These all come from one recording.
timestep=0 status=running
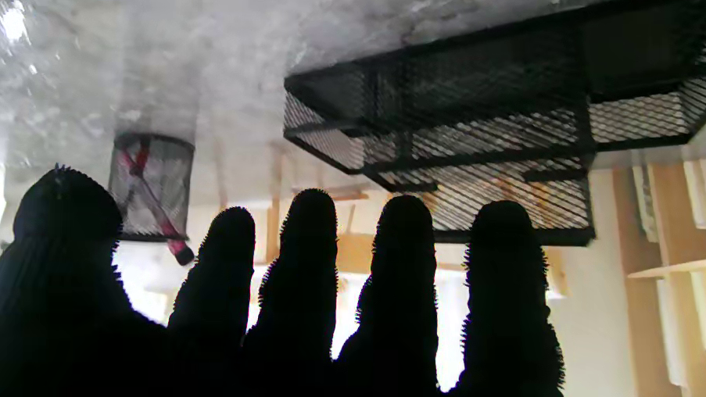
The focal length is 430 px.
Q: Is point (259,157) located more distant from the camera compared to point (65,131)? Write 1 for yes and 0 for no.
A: 1
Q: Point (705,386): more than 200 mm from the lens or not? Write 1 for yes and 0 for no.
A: 1
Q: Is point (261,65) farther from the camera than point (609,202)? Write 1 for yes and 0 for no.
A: 0
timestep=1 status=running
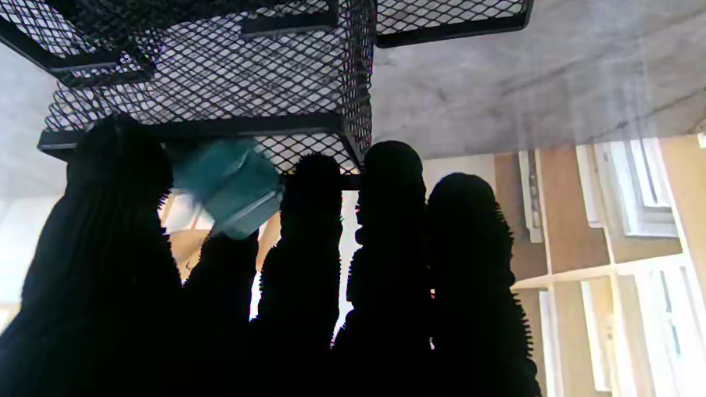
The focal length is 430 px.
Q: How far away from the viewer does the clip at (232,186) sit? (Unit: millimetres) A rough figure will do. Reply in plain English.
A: Approximately 108 mm.
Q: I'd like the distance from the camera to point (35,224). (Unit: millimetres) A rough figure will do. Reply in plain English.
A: I'd say 609 mm.
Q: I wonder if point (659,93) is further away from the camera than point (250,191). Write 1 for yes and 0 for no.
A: 1
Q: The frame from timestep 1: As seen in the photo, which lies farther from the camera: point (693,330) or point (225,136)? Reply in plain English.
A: I think point (693,330).
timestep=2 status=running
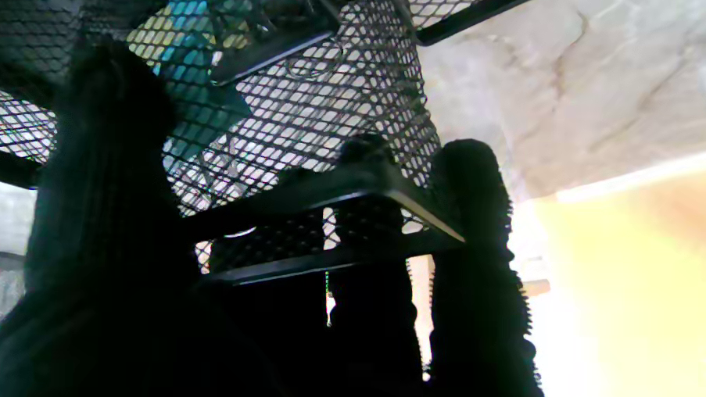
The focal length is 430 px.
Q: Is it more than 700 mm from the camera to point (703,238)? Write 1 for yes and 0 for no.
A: 0
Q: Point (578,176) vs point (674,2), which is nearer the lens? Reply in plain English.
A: Point (674,2) sits closer.
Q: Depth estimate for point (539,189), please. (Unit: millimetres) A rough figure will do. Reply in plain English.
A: Roughly 402 mm.
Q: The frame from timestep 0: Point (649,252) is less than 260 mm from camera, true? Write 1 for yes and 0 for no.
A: 0
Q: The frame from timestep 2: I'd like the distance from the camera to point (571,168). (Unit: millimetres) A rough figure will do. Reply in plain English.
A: Its depth is about 361 mm.
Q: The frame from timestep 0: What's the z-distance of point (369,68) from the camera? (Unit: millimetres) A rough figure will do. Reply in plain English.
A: Point (369,68) sits about 242 mm away.
